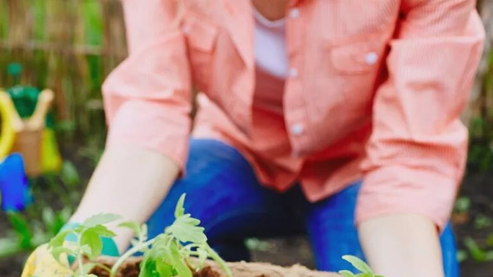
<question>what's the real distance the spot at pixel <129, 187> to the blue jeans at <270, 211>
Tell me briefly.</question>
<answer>About 25.8 cm, straight-line.</answer>
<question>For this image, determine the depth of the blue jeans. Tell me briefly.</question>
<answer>The camera is 114.1 cm from the blue jeans.</answer>
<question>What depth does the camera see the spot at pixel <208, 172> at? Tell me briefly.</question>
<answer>About 107.5 cm.</answer>
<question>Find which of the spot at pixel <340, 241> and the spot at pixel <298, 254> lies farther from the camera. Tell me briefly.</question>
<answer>The more distant is the spot at pixel <298, 254>.</answer>
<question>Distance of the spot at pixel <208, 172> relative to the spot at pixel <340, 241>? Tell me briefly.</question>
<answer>Roughly 15.6 cm.</answer>
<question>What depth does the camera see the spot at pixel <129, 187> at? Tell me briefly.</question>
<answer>Looks like 93.7 cm.</answer>
